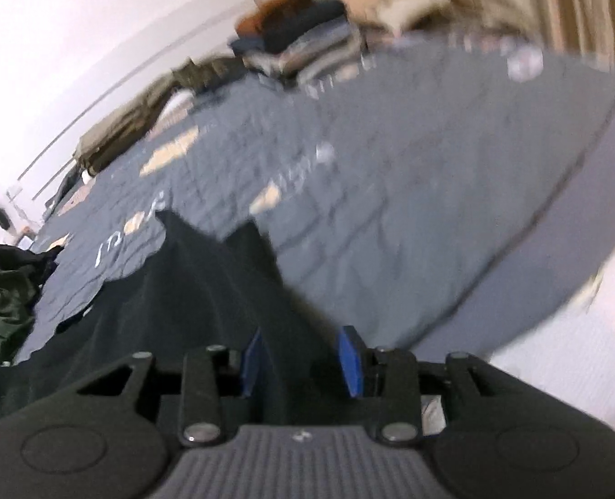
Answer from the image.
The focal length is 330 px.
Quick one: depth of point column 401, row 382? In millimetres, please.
Roughly 76 millimetres.

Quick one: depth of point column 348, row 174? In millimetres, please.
Roughly 382 millimetres.

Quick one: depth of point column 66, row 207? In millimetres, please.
Roughly 1291 millimetres.

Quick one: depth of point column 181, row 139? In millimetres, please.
Roughly 963 millimetres.

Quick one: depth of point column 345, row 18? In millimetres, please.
Roughly 722 millimetres.

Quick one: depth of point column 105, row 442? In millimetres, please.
Roughly 46 millimetres.

